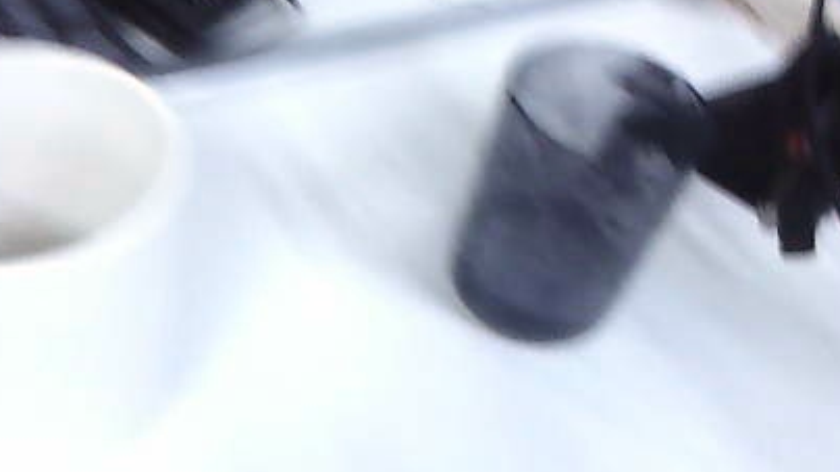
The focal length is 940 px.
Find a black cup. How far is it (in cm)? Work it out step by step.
Pixel: (568, 113)
Endpoints: (487, 322), (639, 57)
Span in pixels = sqrt((639 - 487)^2 + (322 - 57)^2) = 305 px
True span: about 11.7 cm
Depth = focal length * true span / span in pixels = 940 * 11.7 / 305 = 36.1 cm
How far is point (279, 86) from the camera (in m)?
0.458
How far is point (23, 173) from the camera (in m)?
0.288
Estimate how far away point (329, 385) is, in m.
0.347
